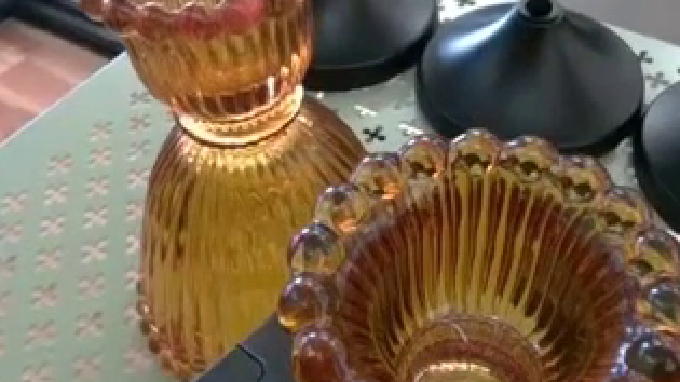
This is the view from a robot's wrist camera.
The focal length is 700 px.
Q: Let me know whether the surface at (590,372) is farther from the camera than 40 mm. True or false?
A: true
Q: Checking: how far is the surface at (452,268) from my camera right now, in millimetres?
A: about 87 mm
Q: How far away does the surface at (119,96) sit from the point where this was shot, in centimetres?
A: about 22.8 cm
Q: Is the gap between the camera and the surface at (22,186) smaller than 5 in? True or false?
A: false
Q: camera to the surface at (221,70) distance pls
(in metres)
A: about 0.111 m
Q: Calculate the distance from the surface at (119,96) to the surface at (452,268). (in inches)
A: about 6.6 in
